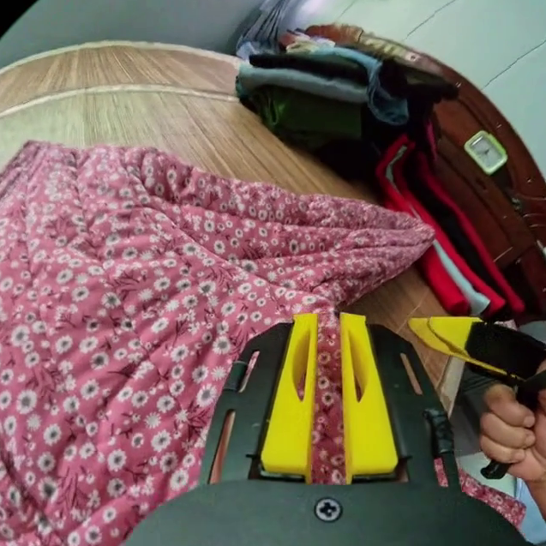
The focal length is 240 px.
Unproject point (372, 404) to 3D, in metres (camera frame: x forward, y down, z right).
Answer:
(0.067, 0.043, 0.032)

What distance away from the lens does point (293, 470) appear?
0.052 meters

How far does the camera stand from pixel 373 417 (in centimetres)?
6.3

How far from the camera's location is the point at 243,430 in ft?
0.211

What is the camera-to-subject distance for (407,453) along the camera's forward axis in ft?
0.157

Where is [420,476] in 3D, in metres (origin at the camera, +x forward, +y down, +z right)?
(0.041, 0.053, 0.037)

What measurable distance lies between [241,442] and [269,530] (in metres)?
0.029

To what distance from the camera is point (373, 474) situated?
0.154ft

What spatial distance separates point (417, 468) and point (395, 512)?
18mm

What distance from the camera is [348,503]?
0.035 metres

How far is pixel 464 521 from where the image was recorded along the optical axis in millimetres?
22

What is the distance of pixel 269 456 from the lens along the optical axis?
5.6cm

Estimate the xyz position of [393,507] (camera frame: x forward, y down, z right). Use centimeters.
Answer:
(3.2, 5.1, 2.4)

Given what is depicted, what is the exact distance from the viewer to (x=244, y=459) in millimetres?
55
